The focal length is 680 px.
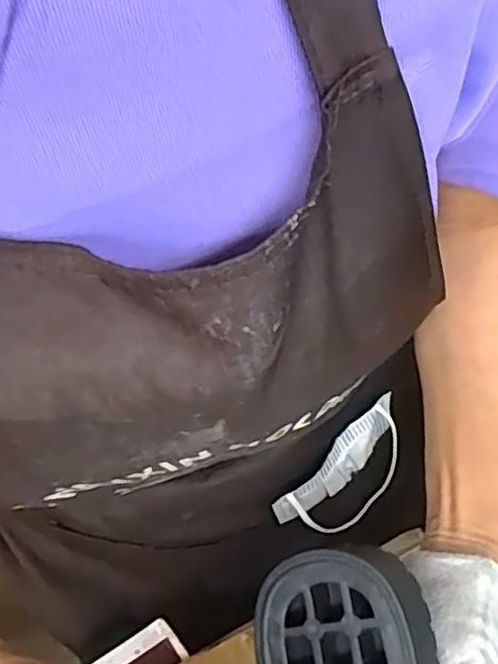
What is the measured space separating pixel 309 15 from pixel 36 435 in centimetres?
14.5

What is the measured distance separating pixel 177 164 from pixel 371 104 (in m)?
0.06

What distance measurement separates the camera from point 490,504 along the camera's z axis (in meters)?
0.29

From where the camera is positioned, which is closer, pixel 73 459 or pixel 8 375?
pixel 8 375

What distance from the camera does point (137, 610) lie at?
1.403 feet

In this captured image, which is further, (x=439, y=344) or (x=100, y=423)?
(x=439, y=344)

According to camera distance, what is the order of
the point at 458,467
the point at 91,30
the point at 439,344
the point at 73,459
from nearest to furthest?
1. the point at 91,30
2. the point at 73,459
3. the point at 458,467
4. the point at 439,344

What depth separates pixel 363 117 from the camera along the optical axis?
20.6cm

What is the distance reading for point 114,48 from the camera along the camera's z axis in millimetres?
182

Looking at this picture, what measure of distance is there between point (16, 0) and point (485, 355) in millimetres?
244

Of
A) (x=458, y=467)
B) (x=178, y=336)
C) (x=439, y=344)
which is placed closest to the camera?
(x=178, y=336)

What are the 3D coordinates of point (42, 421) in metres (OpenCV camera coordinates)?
(-0.062, 0.028, 0.213)

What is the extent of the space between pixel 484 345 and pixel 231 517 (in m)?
0.17

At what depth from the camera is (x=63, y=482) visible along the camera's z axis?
256 millimetres

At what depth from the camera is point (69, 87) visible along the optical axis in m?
0.18

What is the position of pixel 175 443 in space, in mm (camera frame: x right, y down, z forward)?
(-25, 39, 235)

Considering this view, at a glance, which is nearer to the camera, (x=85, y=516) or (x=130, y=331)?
(x=130, y=331)

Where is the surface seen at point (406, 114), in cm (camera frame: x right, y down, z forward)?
(4.9, -6.5, 20.9)

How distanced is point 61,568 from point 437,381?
0.889 feet

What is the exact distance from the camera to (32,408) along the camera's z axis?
21.1 cm

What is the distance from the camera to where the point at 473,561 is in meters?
0.27

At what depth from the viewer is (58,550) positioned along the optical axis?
42.5cm

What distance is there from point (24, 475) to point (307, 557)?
0.11m
